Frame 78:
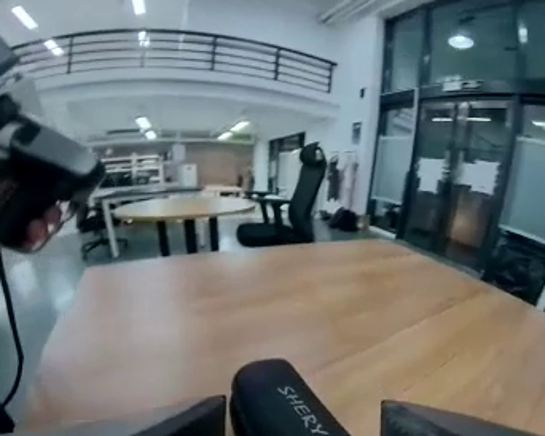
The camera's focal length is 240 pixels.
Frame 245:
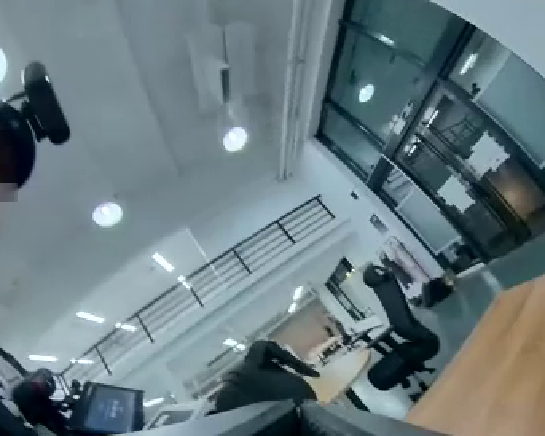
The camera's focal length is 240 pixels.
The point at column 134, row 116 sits 4.04 meters from the camera.
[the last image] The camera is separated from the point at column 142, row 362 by 3.81 meters.
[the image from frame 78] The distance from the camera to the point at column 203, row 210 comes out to 1.40 meters.
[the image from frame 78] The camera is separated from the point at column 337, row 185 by 4.83 meters.
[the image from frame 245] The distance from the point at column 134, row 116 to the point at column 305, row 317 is 5.97 meters.
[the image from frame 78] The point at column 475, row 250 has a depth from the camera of 2.58 meters.
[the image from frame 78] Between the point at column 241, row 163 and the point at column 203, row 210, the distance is 5.44 meters.
